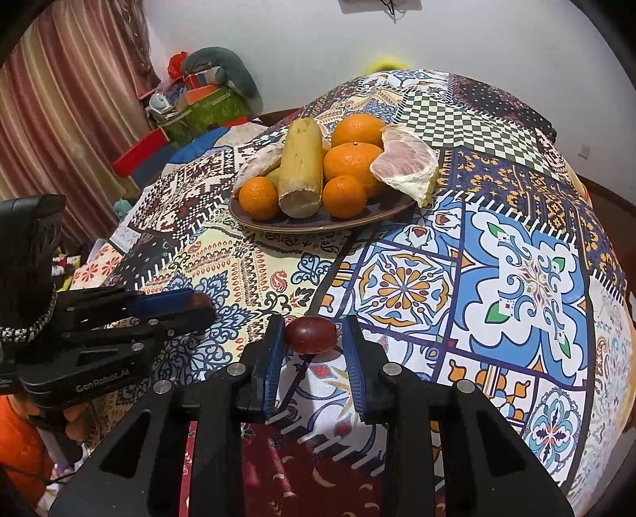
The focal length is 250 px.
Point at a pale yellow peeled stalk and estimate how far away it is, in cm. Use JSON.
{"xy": [301, 162], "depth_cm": 18.3}
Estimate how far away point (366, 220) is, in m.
0.16
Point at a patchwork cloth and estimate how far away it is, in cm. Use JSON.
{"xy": [497, 286], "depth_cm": 12.5}
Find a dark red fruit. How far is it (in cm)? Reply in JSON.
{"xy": [308, 334], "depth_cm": 11.6}
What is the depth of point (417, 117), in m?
0.32
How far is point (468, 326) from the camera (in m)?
0.12
